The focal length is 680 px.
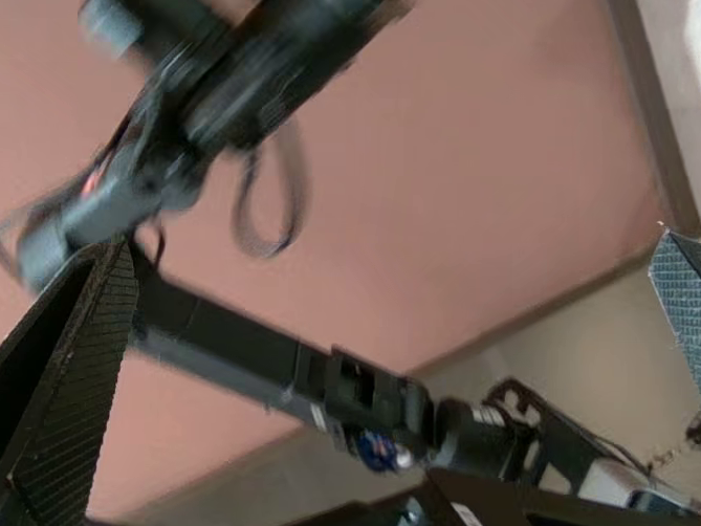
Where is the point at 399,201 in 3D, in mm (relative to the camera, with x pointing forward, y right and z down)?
(889, 64, -80)

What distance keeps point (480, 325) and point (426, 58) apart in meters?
0.361

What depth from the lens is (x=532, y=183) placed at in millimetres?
926

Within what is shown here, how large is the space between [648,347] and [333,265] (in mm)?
540

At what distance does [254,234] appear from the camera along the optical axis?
837mm

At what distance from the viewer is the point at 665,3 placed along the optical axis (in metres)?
0.848

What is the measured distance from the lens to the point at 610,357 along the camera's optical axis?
105.0cm

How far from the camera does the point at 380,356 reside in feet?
2.978

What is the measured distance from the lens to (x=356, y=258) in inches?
34.87

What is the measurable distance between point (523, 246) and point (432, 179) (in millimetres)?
163

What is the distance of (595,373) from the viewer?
104.6 centimetres

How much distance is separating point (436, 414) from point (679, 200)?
515 millimetres

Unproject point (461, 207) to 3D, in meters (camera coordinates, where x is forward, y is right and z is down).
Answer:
(0.910, 0.148, -0.073)

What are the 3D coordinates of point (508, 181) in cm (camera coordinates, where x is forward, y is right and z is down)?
(91.8, 21.2, -10.9)

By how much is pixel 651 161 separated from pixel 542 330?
0.283 meters

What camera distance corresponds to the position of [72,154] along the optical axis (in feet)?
2.531

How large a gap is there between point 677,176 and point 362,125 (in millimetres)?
461

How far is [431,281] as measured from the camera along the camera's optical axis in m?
0.913
